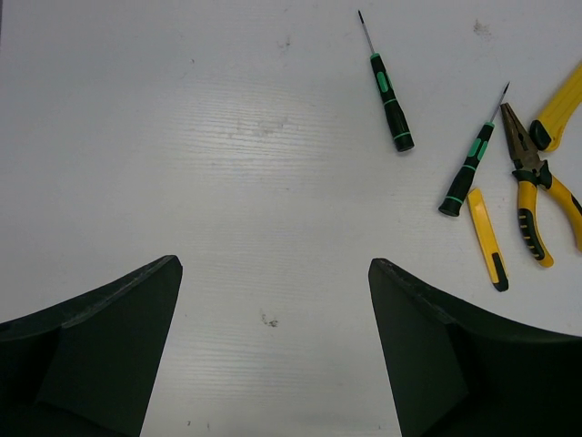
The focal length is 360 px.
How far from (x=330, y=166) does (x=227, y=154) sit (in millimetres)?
100

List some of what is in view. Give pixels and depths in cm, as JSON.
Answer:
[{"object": "white table", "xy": [228, 137], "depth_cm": 34.5}]

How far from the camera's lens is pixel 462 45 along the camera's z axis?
13.70 inches

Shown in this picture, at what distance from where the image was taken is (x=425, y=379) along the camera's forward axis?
0.304 feet

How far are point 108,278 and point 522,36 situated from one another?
47.0 centimetres

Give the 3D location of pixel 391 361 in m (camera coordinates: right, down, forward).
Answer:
(0.036, 0.047, 0.121)

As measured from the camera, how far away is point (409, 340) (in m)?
0.104

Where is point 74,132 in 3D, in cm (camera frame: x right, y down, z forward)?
(-20.9, -9.0, 34.5)

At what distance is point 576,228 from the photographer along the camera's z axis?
33.5 centimetres

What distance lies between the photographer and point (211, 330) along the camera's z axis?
340 millimetres

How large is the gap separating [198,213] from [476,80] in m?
0.302

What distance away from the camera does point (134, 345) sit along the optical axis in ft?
0.353

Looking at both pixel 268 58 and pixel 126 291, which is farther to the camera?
pixel 268 58

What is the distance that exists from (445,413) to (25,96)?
0.431 metres

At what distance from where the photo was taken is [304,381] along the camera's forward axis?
1.109ft

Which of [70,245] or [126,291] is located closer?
[126,291]

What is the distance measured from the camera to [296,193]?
13.52 inches
